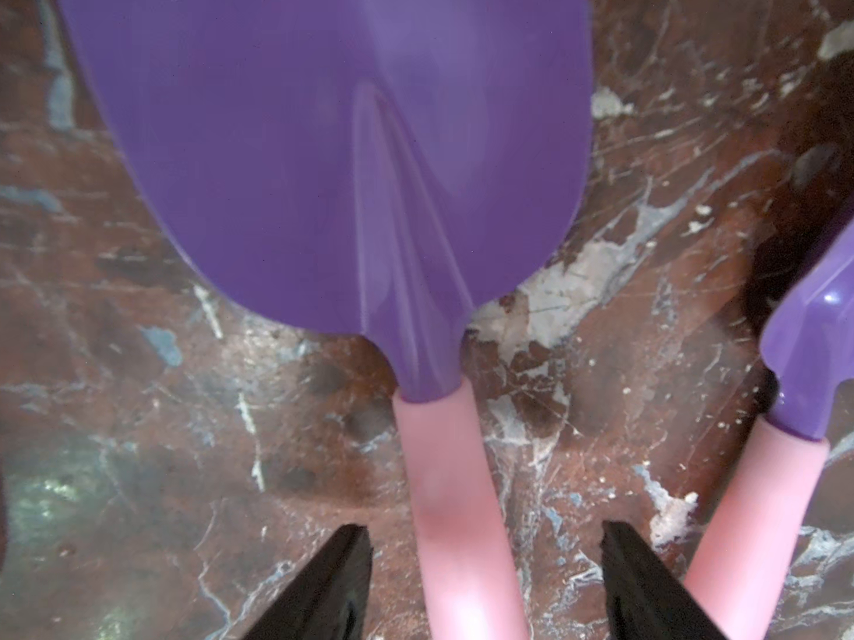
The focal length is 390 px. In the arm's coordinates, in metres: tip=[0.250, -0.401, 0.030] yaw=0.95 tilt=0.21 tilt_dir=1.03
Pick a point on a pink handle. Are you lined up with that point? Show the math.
Pink handle: at (744, 555)
Where the gripper would land: (483, 543)
Gap right in the image ≈ 0.078 m
Gap up in the image ≈ -0.021 m
Image right, in the arm's axes = (cos(yaw), sin(yaw)) = (cos(0.95), sin(0.95)) = (0.582, 0.813)
Image up, in the arm's axes = (-sin(yaw), cos(yaw)) = (-0.813, 0.582)
Move = gap right * image right + gap up * image up = 0.078 * (0.582, 0.813) + (-0.021) * (-0.813, 0.582) = (0.062, 0.051) m
New position = tip + move = (0.250, -0.401) + (0.062, 0.051) = (0.312, -0.350) m
Distance to move = sqrt(0.062^2 + 0.051^2) = 0.080 m
Lined up (within 0.02 m)? 0.080 >= 0.02, so no
